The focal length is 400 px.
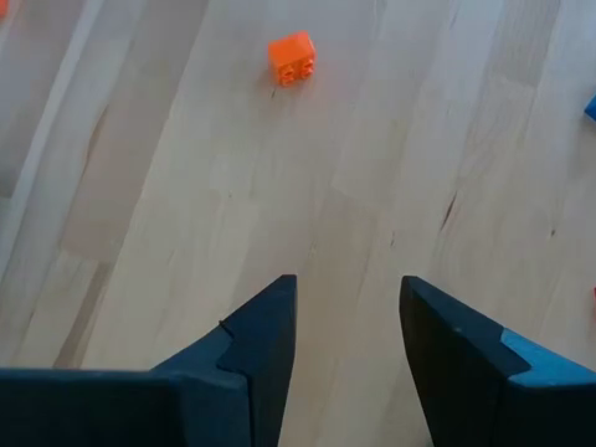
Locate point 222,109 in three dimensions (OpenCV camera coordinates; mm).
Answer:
(-61, -92, 328)

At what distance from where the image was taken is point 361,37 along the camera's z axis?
33.5 centimetres

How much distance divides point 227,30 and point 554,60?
0.28 m

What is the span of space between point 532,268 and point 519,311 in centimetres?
3.6

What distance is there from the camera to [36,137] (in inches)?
12.76

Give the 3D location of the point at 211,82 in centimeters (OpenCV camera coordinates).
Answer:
(-7.0, -11.5, 33.0)

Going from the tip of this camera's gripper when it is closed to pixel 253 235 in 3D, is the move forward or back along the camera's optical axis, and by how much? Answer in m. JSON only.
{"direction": "forward", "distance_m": 0.212}

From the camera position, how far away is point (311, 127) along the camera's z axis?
32.8cm

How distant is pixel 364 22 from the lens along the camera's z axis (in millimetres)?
336

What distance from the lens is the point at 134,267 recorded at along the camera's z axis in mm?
317

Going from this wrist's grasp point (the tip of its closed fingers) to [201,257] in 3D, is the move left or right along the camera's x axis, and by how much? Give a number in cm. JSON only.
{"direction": "left", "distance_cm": 8.9}

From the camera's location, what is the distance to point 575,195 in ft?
1.08

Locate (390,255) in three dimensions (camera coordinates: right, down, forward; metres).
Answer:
(0.075, 0.026, 0.322)

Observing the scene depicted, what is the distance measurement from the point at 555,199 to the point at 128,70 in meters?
0.37

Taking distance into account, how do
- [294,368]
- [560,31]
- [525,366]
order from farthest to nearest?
[560,31] → [294,368] → [525,366]

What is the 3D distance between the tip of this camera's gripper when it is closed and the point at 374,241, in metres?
0.22

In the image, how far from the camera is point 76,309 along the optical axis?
31.4cm

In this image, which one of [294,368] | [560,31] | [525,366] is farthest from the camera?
[560,31]

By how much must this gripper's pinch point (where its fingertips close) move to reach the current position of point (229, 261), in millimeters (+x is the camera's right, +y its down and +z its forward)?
(-68, 10, 210)

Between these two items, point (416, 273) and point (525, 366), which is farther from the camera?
point (416, 273)

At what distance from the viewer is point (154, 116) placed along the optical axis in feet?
1.07

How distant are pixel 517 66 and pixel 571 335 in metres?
0.23

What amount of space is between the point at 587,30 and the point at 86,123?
0.43 m

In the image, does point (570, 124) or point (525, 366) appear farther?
point (570, 124)

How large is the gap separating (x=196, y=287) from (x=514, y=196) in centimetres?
26.9

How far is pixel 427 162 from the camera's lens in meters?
0.33

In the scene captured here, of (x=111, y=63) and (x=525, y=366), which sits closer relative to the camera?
(x=525, y=366)
